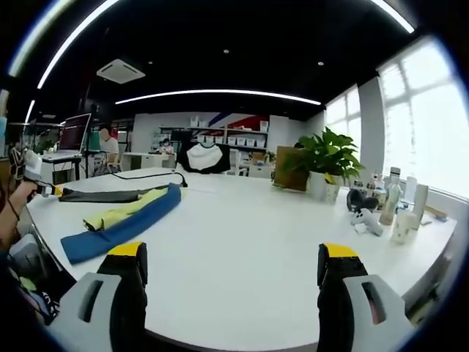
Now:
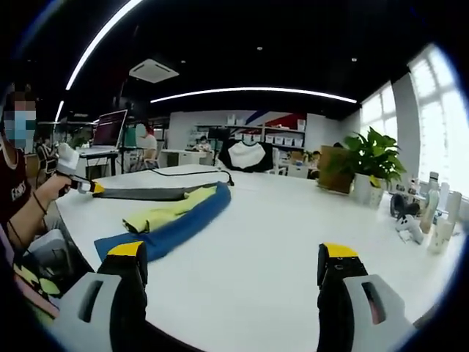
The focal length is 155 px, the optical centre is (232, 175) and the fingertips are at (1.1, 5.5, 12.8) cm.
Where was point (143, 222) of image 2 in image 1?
[99, 221]
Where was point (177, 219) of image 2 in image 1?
[128, 218]
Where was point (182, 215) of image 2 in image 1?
[133, 214]
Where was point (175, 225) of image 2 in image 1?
[126, 223]
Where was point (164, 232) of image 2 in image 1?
[117, 230]
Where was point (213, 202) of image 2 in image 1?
[162, 202]
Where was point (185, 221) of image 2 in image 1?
[135, 220]
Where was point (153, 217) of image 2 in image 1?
[107, 216]
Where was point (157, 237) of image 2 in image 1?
[111, 234]
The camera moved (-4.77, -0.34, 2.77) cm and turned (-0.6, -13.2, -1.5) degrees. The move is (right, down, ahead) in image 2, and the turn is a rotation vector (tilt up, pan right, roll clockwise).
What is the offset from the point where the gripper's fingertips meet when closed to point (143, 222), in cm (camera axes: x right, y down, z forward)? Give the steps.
In image 1: (99, 221)
Lens distortion: too large to triangulate
Estimated depth ~ 23.2 cm
Right of the camera ~ -15.7 cm
Down from the camera ~ 8.4 cm
Offset = (right, down, depth) - fingertips = (-15.7, 8.4, 23.2) - (1.1, 5.5, 12.8) = (-16.8, 2.9, 10.4) cm
If I closed now, would that point be between the fingertips? no
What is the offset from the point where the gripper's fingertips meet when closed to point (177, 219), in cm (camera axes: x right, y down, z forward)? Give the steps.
In image 1: (128, 218)
Lens distortion: too large to triangulate
Estimated depth ~ 27.1 cm
Right of the camera ~ -10.4 cm
Down from the camera ~ 8.4 cm
Offset = (right, down, depth) - fingertips = (-10.4, 8.4, 27.1) - (1.1, 5.5, 12.8) = (-11.5, 2.9, 14.3) cm
If I closed now, would that point be between the fingertips? no
